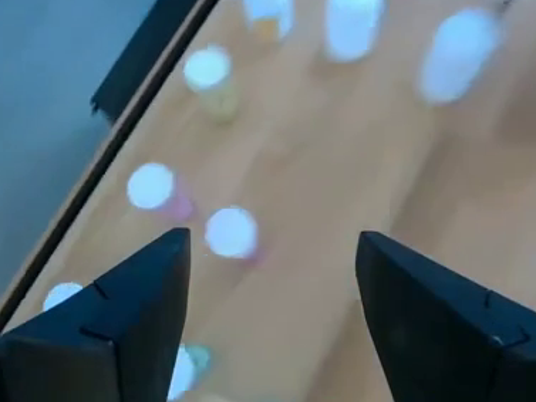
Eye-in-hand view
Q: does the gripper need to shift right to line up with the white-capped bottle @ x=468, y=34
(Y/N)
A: Y.
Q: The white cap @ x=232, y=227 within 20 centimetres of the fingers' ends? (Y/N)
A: Y.
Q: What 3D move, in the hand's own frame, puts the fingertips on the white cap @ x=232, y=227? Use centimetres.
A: 1.2 to the left, 5.8 down and 12.8 forward
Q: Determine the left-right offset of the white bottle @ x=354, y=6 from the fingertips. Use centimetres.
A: 6.4 to the right
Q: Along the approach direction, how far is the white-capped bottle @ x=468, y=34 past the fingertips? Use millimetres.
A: 176
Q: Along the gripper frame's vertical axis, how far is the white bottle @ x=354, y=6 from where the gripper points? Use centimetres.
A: 5.6 up
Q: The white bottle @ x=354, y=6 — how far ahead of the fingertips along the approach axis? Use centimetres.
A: 20.6
